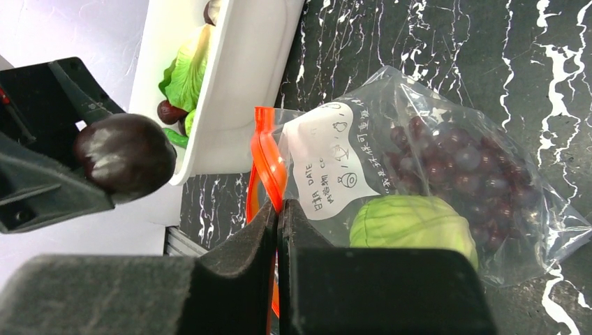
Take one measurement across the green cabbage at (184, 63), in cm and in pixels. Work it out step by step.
Actual size ≈ 15.0 cm
Edges: (174, 105), (194, 30)
Size in pixels = sqrt((194 - 174)^2 + (105 - 30)^2) = 78 px
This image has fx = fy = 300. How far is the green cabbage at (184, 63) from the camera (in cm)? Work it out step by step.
Depth = focal length * actual size / size in pixels = 300 * 15.0 / 78 = 57.7 cm
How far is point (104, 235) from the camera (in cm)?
69.5
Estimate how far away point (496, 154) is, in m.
0.276
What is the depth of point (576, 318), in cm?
23.5
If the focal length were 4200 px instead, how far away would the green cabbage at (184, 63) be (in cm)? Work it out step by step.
Depth = focal length * actual size / size in pixels = 4200 * 15.0 / 78 = 807.7 cm
